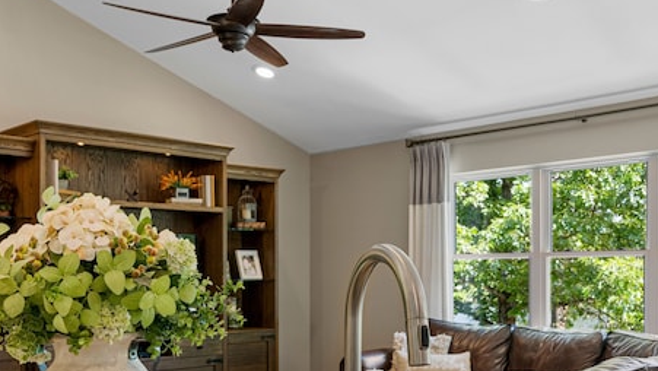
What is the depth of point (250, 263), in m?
7.000
